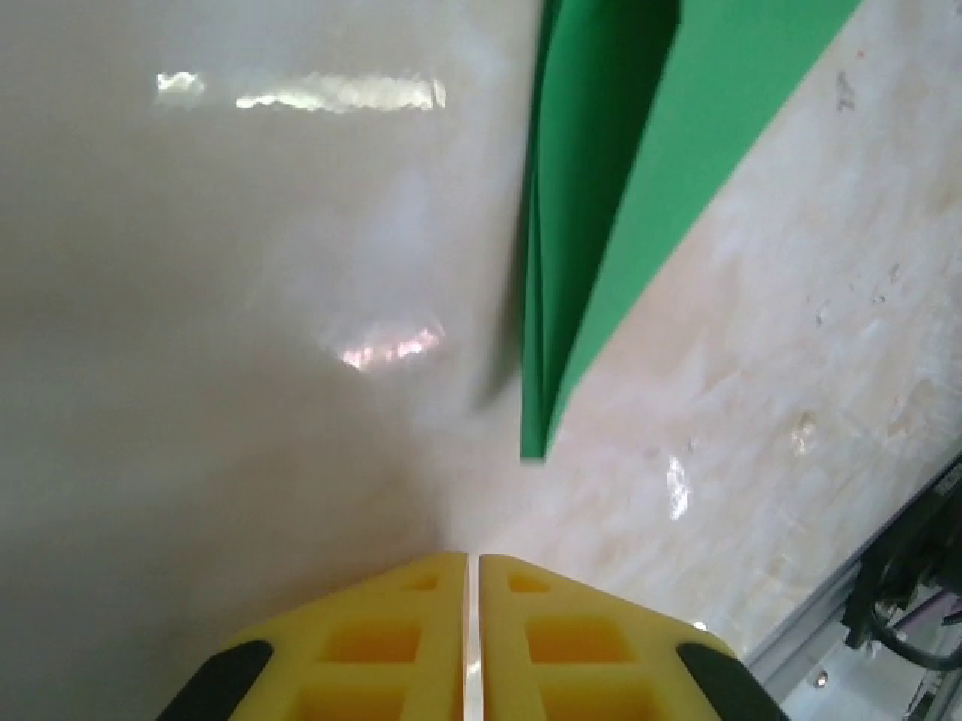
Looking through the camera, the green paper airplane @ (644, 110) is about 8.2cm away.
